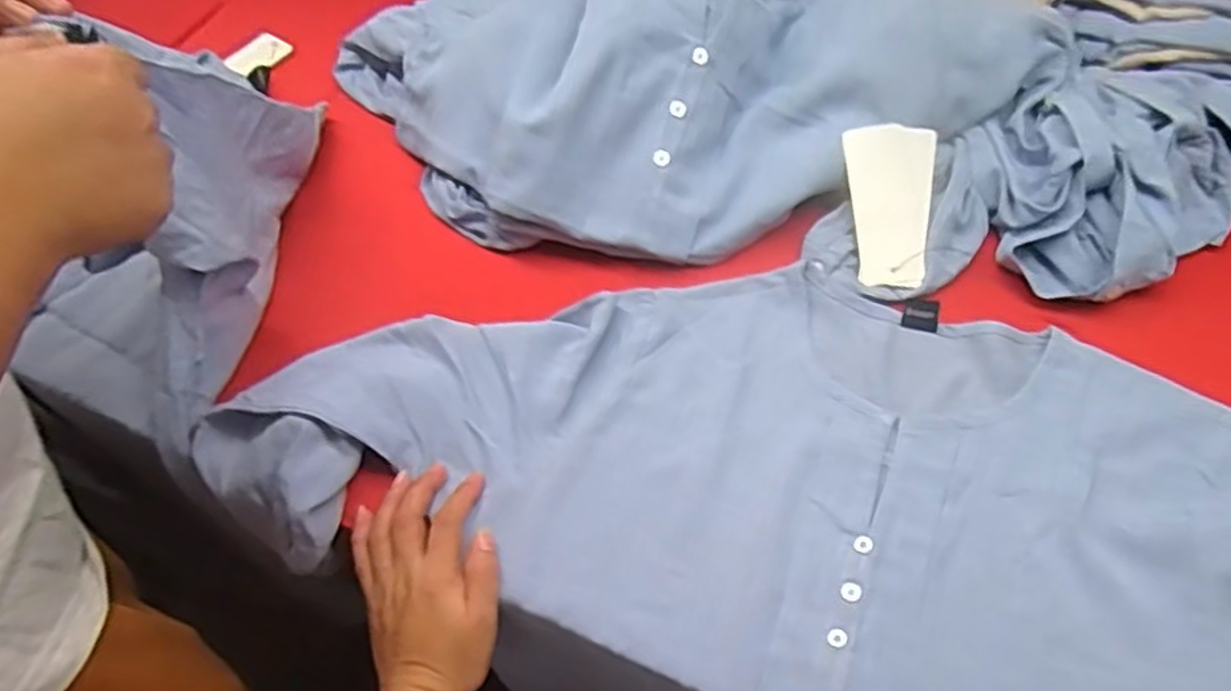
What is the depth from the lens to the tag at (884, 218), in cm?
58.8
